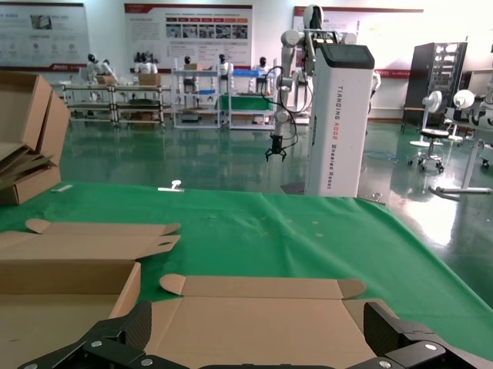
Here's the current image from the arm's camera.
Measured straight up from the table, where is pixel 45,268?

Relative to the table, the height of pixel 45,268 is 43 millimetres.

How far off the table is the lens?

The lens's height over the table is 315 millimetres.

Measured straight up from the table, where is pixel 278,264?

Pixel 278,264 is 0 millimetres above the table.

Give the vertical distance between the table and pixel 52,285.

Measured up from the table, pixel 52,285 is at 17 millimetres.

